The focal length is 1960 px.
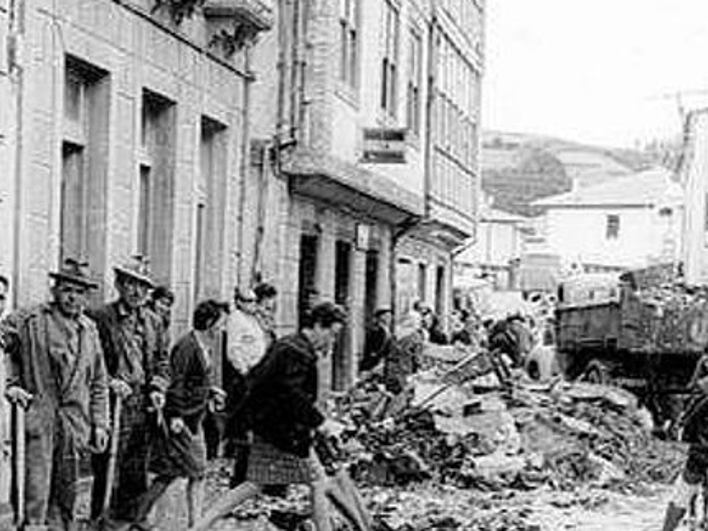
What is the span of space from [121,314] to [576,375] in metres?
19.4

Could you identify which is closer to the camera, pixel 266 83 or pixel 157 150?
pixel 157 150

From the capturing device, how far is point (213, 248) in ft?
71.3

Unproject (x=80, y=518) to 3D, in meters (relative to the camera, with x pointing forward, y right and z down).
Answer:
(11.91, -1.65, 1.53)

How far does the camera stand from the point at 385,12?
30.1 m

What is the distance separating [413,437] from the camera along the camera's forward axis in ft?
66.0

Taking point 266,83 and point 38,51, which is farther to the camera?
point 266,83

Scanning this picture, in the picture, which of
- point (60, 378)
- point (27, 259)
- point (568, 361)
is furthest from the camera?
point (568, 361)

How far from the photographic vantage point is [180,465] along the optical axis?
41.7 ft

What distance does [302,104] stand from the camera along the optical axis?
2501cm

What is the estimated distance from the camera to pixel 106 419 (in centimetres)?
1122

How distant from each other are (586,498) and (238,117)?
659 cm

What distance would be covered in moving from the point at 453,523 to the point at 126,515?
12.8 ft

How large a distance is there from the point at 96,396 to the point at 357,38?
17.0 meters

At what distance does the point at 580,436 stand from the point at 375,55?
8.75m

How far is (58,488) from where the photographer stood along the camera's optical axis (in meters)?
10.9

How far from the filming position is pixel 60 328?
10.8 metres

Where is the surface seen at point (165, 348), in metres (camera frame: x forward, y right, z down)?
(14.81, -1.41, 0.63)

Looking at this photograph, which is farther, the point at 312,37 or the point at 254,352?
the point at 312,37

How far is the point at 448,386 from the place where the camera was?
23.0 metres

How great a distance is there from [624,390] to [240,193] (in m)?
7.85

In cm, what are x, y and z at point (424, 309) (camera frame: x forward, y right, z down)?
(3531, 128, 79)

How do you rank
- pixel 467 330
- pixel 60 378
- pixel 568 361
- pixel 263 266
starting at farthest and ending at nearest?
pixel 467 330 > pixel 568 361 > pixel 263 266 > pixel 60 378
